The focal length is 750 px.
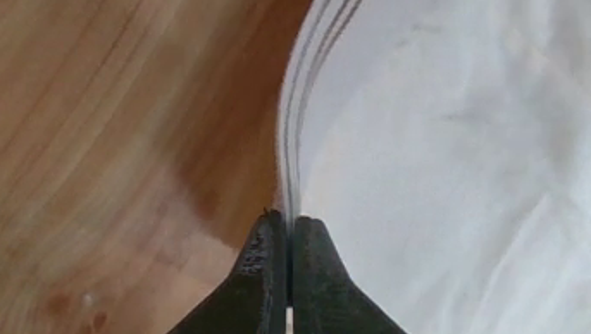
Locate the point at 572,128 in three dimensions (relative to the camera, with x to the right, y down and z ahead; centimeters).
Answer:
(8.3, -1.2, 22.3)

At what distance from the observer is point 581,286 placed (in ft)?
0.796

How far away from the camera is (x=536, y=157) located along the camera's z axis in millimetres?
222

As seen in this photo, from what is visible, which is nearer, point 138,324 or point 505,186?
point 138,324

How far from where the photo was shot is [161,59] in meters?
0.176

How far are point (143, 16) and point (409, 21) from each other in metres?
0.070

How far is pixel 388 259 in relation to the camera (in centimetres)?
21.6

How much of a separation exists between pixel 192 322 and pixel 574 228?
0.174 meters

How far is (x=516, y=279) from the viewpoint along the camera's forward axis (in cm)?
23.4

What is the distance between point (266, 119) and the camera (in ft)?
0.625

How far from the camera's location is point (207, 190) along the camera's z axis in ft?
0.621

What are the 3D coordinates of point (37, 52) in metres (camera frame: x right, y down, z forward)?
(-0.057, -0.026, 0.165)

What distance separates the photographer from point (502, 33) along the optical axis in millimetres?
208

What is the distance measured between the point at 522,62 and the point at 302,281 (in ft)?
0.431

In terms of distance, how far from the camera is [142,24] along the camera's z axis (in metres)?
0.172

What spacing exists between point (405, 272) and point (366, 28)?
74 millimetres

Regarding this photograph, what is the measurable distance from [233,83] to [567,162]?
0.108 meters

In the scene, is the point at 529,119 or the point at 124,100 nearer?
the point at 124,100

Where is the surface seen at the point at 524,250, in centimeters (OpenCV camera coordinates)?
(7.1, 2.6, 23.1)

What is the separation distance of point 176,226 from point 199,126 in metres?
0.026

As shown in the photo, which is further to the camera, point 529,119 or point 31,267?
point 529,119
